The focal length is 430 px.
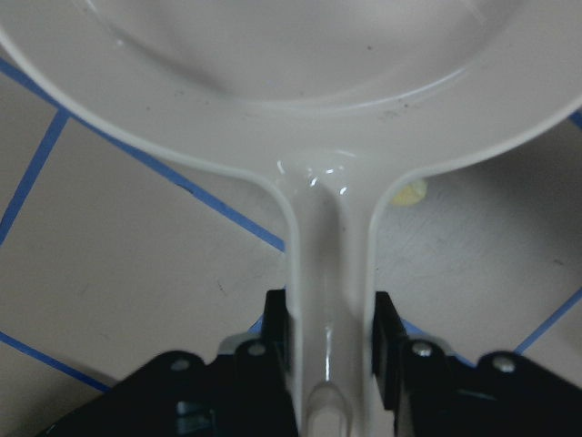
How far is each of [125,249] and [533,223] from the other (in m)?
0.366

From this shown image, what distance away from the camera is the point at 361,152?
159mm

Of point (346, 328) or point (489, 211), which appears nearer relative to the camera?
point (346, 328)

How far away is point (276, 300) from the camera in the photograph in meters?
0.141

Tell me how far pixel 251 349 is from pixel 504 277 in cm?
35.9

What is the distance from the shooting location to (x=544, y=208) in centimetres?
37.7

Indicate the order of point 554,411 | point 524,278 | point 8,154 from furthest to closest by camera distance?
point 524,278 → point 8,154 → point 554,411

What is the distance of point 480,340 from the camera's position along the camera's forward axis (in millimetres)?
425

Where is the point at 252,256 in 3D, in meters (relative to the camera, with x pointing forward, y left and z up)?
(0.384, 0.042, -0.035)

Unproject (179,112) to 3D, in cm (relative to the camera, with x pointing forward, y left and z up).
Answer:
(16.0, 4.5, 3.9)

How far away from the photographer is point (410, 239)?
384mm

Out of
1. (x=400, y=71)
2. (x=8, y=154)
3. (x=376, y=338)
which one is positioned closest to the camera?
(x=376, y=338)

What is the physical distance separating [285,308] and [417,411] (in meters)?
0.057

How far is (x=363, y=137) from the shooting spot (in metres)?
0.168

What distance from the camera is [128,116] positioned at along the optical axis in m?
0.139

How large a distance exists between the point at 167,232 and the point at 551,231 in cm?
34.5

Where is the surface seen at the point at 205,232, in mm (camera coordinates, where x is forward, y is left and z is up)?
(375, 82, -14)

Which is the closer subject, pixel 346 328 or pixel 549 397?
pixel 549 397

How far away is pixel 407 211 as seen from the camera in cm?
37.4

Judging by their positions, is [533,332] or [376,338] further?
[533,332]

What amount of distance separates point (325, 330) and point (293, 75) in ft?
0.362

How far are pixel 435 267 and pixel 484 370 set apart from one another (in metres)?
0.304

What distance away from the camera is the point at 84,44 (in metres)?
0.154
